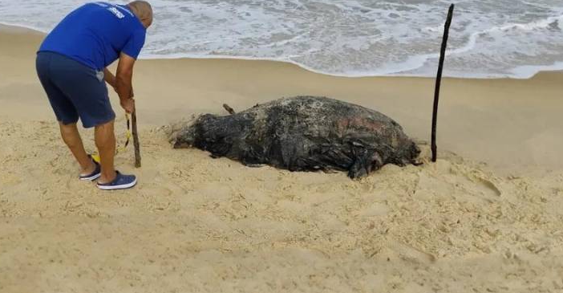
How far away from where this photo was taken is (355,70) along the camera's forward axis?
20.4ft

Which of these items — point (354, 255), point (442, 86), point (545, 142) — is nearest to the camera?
point (354, 255)

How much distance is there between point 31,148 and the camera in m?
4.10

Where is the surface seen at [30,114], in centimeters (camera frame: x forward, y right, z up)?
(492, -226, 29)

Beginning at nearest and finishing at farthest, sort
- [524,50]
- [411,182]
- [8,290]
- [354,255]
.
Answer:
[8,290] → [354,255] → [411,182] → [524,50]

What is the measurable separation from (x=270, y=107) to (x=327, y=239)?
1.45 m

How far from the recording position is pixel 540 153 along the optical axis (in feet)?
15.1

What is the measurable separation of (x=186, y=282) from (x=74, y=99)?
131 centimetres

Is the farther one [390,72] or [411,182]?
[390,72]

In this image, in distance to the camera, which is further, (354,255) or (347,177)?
(347,177)

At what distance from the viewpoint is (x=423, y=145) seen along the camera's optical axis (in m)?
4.65

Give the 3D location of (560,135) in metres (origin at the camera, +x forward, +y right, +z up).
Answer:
(4.92, 2.53, 0.10)

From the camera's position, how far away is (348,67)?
6.31 metres

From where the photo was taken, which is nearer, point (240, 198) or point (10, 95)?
point (240, 198)

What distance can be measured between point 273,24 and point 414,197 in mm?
4555

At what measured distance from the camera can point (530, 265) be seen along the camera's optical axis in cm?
303

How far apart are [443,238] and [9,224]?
253cm

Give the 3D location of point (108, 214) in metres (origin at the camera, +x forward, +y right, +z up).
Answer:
(3.32, -1.05, -0.41)

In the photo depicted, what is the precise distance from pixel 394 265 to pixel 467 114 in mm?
2759

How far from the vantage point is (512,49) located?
23.0 feet

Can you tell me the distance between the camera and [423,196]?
3.72 meters

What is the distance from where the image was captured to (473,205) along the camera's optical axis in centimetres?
362

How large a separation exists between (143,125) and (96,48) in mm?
1741
